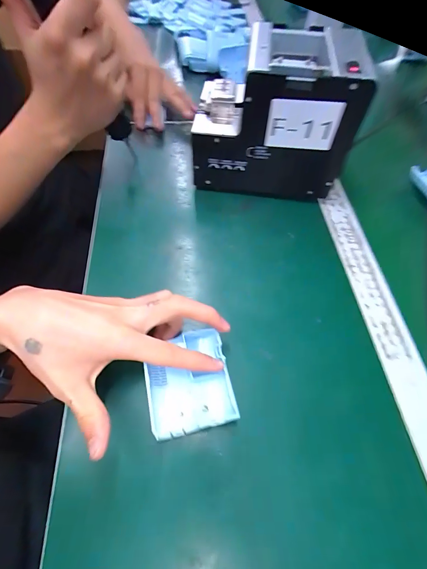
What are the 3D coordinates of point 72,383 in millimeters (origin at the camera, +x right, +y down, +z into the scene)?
(-104, 73, 211)

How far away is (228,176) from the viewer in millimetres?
368

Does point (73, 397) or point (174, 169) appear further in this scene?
point (174, 169)

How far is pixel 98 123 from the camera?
318mm

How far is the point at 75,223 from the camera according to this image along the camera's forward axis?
0.504 meters

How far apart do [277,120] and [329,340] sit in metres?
0.234

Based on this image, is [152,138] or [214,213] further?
[152,138]

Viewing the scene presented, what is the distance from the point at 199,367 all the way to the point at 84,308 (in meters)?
0.104

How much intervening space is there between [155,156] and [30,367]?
337 millimetres

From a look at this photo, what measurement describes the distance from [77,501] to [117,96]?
38.5cm

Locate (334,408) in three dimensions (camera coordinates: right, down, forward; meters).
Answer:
(0.114, 0.116, 0.268)

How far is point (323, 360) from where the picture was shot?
28.8 centimetres

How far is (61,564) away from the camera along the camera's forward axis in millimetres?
219

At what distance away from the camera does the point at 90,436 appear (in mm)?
198

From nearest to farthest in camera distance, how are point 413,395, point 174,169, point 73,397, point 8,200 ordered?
point 73,397
point 413,395
point 8,200
point 174,169

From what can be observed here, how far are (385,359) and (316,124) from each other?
0.250m

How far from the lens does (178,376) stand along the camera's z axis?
25.5 centimetres

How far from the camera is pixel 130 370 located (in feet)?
0.841

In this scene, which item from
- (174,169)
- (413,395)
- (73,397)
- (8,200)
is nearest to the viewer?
(73,397)

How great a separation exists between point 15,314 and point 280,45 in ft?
1.214

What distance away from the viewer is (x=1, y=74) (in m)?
0.467

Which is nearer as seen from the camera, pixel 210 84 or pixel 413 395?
pixel 413 395

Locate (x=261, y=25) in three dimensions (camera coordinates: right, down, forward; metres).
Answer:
(0.051, -0.278, 0.306)
